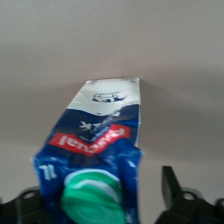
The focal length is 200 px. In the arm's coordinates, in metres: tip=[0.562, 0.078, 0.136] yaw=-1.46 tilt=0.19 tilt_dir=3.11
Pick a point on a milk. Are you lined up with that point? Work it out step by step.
Milk: at (98, 147)
Spot straight below the gripper: (124, 114)
Offset right in the image ≈ -0.007 m
Offset up in the image ≈ 0.043 m (measured parallel to the ground, though from here the point appears below the landing spot)
Image right, in the arm's axes = (cos(yaw), sin(yaw)) = (cos(-1.46), sin(-1.46)) = (0.111, -0.994)
Image up, in the arm's axes = (-sin(yaw), cos(yaw)) = (0.994, 0.111)
Move = offset right × image right + offset up × image up = -0.007 × (0.111, -0.994) + 0.043 × (0.994, 0.111) = (0.042, 0.012) m
Goal = tip + move = (0.562, 0.078) + (0.042, 0.012) = (0.604, 0.090) m
Length of the move = √(0.042² + 0.012²) = 0.044 m
Lined up (within 0.02 m)? 0.044 ≥ 0.02, so no
